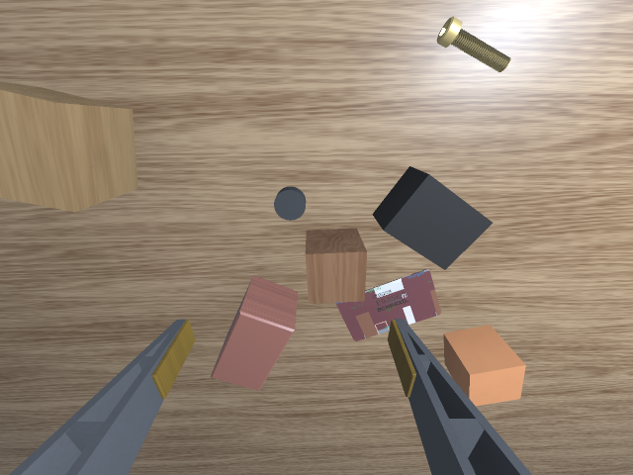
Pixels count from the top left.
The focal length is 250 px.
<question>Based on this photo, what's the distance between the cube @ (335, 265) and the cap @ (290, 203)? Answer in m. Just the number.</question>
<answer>0.053</answer>
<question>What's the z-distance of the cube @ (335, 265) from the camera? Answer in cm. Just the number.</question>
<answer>16.1</answer>
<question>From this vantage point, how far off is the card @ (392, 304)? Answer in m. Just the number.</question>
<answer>0.224</answer>
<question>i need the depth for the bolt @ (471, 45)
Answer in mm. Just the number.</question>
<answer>138</answer>
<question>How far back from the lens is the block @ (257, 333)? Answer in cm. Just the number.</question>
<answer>17.4</answer>
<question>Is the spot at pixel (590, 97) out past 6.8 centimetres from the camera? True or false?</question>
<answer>true</answer>
